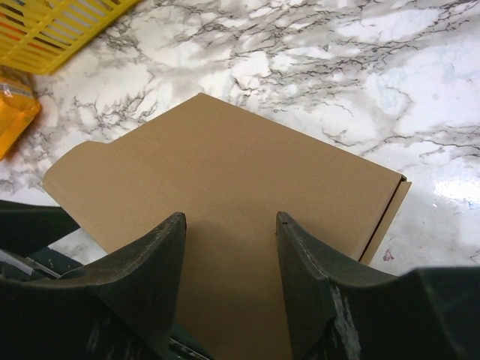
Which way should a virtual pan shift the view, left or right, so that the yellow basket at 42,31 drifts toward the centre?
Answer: left
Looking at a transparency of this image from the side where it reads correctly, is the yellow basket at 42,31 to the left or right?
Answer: left
